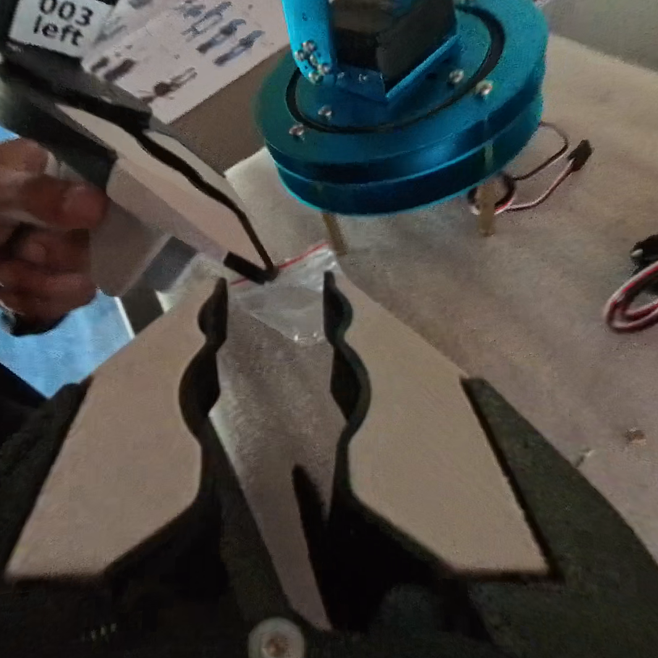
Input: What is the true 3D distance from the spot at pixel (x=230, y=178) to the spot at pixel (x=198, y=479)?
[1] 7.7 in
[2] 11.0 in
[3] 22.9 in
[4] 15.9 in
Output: [2] 11.0 in
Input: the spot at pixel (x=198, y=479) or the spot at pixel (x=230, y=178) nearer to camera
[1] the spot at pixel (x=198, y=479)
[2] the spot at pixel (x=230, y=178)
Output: [1] the spot at pixel (x=198, y=479)
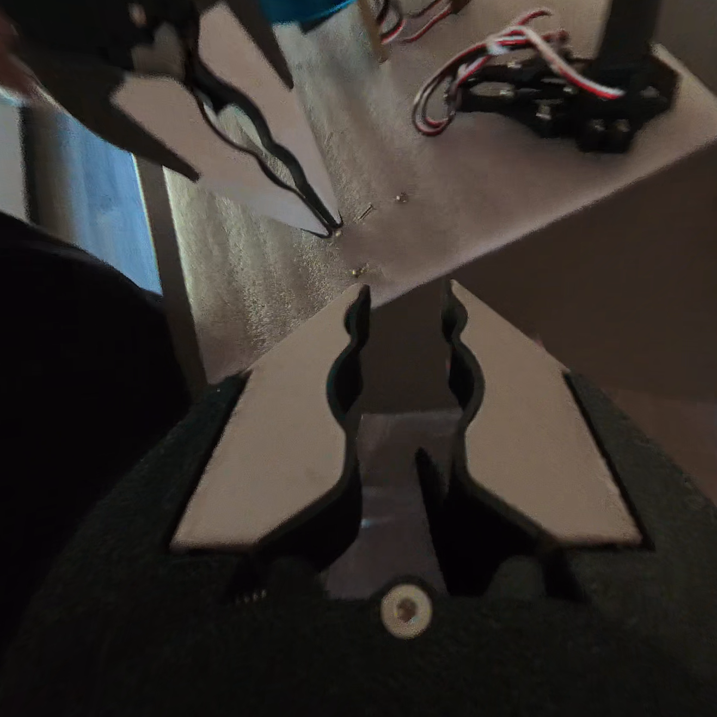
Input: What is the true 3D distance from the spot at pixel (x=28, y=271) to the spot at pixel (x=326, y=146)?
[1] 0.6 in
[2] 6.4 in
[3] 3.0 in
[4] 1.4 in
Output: [2] 6.4 in
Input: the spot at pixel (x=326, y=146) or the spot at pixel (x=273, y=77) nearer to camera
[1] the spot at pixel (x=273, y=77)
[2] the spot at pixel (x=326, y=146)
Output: [1] the spot at pixel (x=273, y=77)
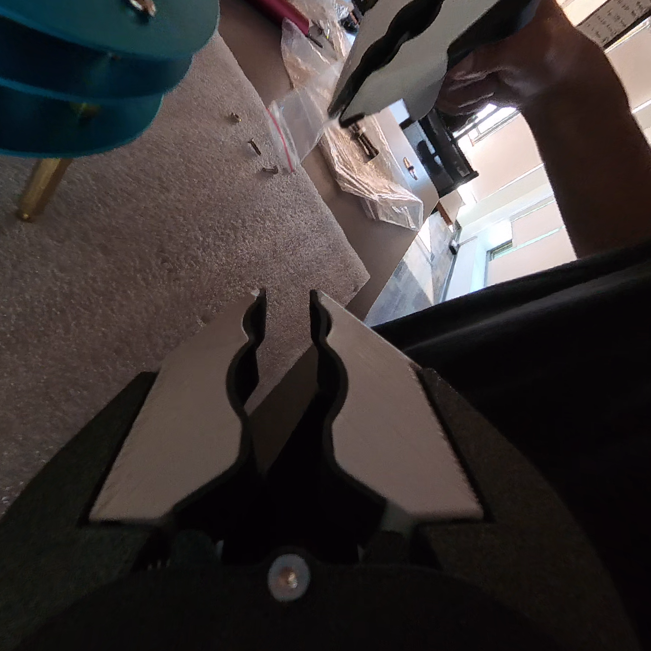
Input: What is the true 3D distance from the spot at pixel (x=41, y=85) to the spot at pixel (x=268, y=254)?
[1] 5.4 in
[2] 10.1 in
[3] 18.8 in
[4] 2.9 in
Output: [1] 5.4 in
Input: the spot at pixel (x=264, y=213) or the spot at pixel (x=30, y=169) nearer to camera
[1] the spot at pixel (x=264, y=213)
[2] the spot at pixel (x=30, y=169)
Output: [2] the spot at pixel (x=30, y=169)
